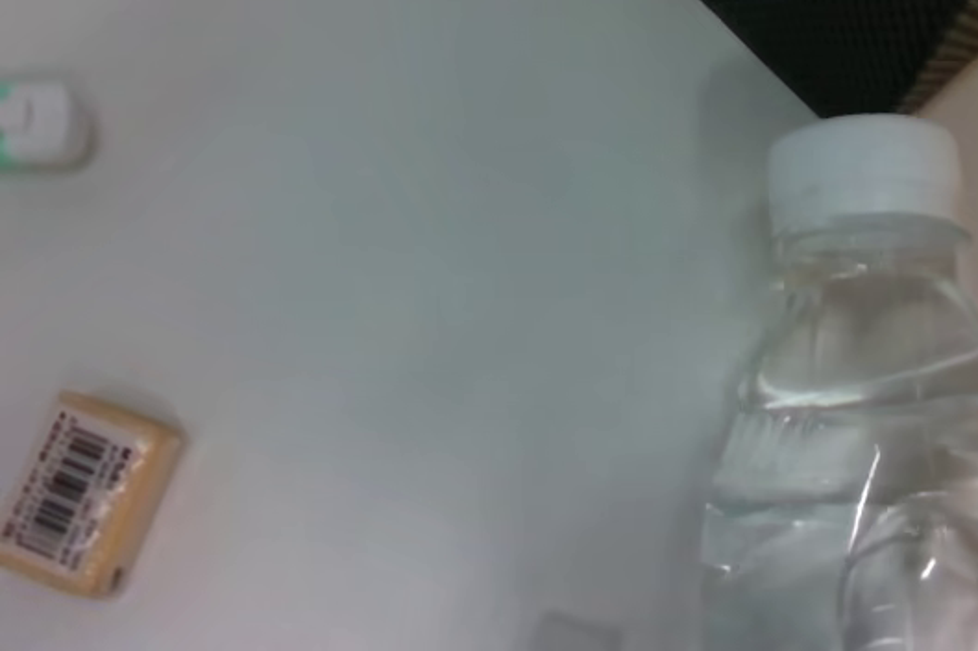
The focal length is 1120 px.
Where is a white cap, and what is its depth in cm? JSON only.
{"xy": [856, 165], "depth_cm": 18.4}
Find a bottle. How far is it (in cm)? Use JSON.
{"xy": [890, 507], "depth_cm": 18.4}
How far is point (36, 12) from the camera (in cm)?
23.7
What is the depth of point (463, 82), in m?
0.231
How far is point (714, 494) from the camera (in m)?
0.206
